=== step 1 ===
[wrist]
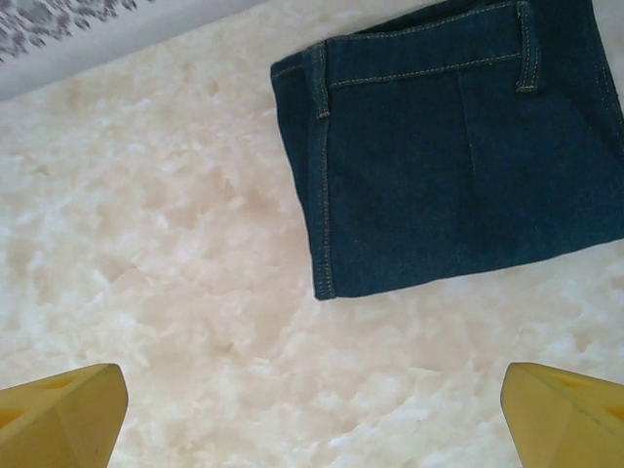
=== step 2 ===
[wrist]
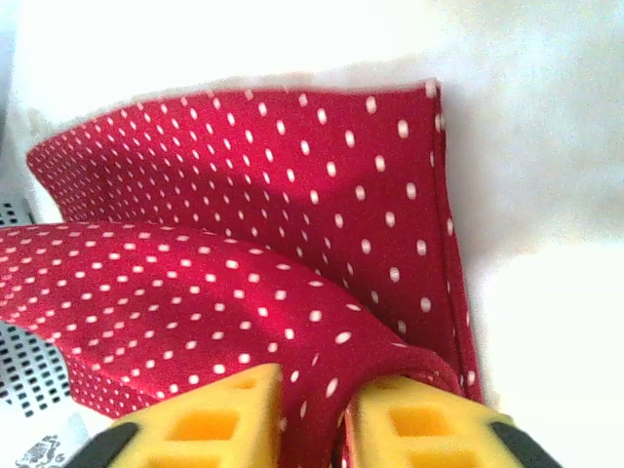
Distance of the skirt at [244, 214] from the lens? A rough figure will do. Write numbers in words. one hundred seventy-eight millimetres
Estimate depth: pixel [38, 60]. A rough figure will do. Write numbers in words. three hundred twenty-three millimetres
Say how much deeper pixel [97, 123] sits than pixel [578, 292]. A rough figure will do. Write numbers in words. one hundred forty-three millimetres
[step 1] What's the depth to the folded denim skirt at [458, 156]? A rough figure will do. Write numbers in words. two hundred seventy-six millimetres
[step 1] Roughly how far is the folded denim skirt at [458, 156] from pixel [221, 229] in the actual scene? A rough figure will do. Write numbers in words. two hundred twelve millimetres
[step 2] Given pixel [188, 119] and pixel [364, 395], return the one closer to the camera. pixel [364, 395]
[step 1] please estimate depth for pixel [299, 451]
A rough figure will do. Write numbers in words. two hundred ninety-four millimetres
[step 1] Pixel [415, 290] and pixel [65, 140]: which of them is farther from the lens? pixel [65, 140]
